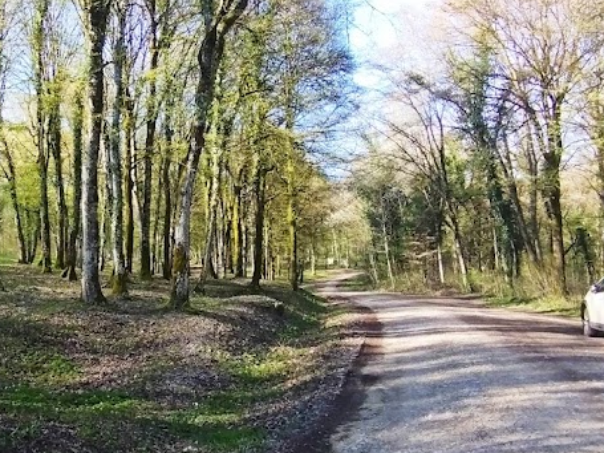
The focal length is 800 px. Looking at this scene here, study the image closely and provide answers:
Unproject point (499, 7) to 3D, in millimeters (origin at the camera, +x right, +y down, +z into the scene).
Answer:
(6756, -7643, 29049)

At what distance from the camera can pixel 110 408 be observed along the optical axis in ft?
29.3

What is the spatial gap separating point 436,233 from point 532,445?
4661 centimetres

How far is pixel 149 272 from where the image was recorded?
28531mm

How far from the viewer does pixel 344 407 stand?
985cm

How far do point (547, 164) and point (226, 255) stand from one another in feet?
67.1

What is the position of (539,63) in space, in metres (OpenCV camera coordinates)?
(8.03, -5.63, 28.90)

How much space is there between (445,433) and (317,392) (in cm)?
293

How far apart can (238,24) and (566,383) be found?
1248 centimetres

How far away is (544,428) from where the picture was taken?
26.6ft

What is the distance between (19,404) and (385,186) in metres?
47.4

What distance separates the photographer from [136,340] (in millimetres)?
13249

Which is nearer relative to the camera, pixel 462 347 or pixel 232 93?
pixel 462 347

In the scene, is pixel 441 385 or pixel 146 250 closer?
pixel 441 385

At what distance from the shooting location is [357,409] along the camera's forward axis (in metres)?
9.67

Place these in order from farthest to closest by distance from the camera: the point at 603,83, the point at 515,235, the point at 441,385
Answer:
the point at 515,235 → the point at 603,83 → the point at 441,385

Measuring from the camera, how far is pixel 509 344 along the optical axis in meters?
14.7

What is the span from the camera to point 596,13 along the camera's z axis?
16873 mm

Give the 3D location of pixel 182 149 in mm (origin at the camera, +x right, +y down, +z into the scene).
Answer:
(-3932, -2510, 25821)

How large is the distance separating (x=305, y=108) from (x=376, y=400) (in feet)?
59.6

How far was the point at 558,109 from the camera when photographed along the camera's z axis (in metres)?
28.3

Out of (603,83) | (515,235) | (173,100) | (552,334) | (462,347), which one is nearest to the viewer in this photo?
(462,347)

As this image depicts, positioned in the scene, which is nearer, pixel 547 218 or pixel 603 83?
pixel 603 83
